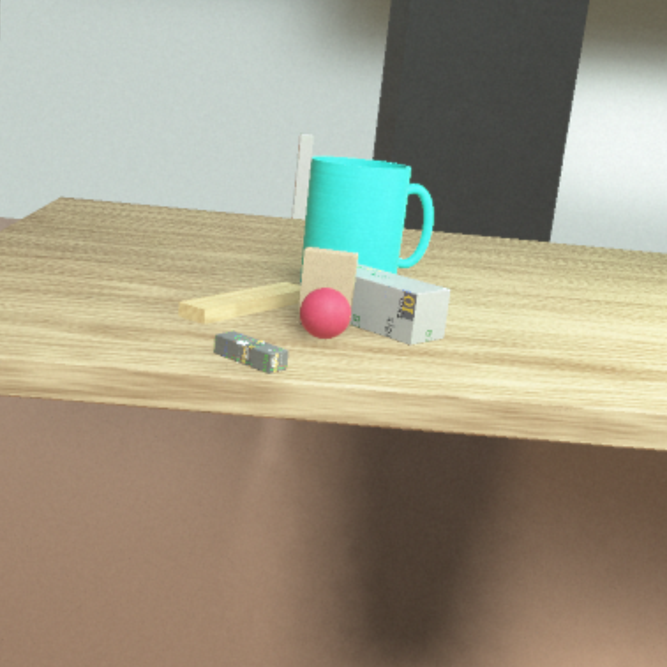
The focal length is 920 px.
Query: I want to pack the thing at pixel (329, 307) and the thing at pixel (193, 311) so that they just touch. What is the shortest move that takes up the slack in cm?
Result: About 6.4 centimetres.
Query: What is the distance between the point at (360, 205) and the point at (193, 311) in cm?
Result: About 20.9 centimetres.
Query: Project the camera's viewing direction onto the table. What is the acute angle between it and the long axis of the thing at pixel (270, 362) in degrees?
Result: About 52°.
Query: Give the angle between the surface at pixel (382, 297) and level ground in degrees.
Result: About 90°.
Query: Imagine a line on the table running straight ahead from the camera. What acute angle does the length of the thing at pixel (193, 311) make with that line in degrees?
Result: About 32°.
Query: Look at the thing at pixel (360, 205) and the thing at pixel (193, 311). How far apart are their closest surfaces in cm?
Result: About 2.8 centimetres.
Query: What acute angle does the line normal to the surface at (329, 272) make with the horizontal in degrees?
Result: About 0°.
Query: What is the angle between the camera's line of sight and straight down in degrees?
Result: About 75°.
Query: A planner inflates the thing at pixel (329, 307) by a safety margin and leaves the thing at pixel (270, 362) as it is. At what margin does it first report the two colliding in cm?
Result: About 7.0 centimetres.
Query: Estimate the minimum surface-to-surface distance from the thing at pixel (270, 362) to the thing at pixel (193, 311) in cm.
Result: About 7.2 centimetres.
